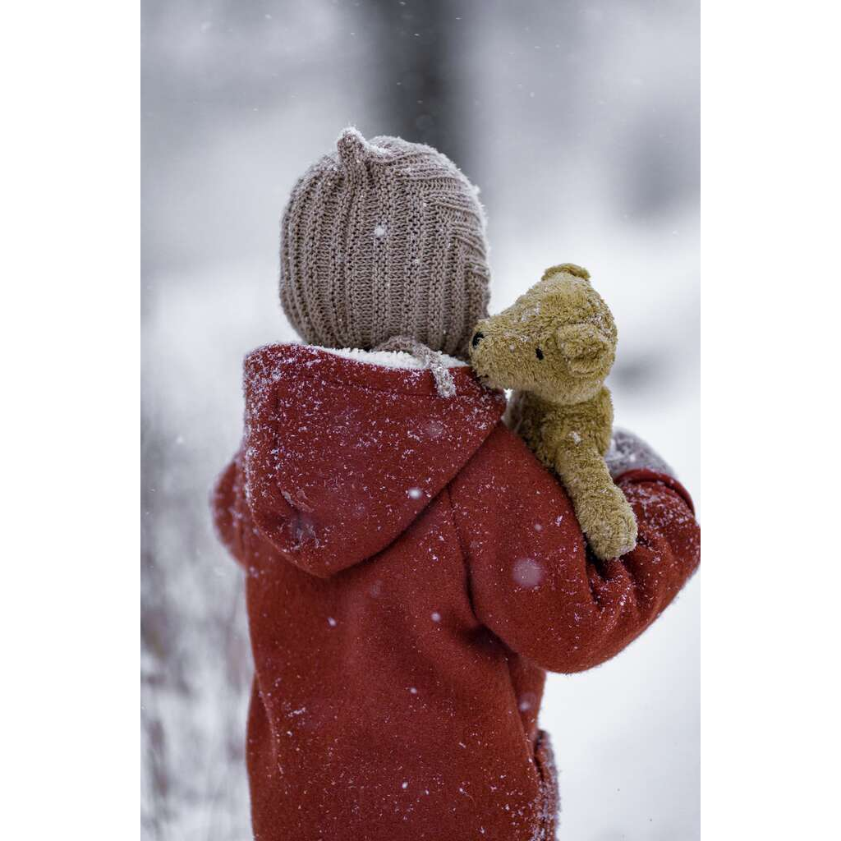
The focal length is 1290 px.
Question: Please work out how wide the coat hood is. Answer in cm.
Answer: roughly 21.2 centimetres

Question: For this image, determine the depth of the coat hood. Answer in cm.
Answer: roughly 100.1 centimetres

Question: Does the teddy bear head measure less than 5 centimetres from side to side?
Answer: no

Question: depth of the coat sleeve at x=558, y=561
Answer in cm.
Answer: roughly 100.1 centimetres

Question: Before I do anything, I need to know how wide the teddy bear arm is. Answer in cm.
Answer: roughly 4.0 centimetres

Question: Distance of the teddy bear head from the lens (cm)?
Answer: roughly 100.6 centimetres

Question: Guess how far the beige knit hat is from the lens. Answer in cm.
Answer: roughly 105.3 centimetres

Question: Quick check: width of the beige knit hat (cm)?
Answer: roughly 18.5 centimetres

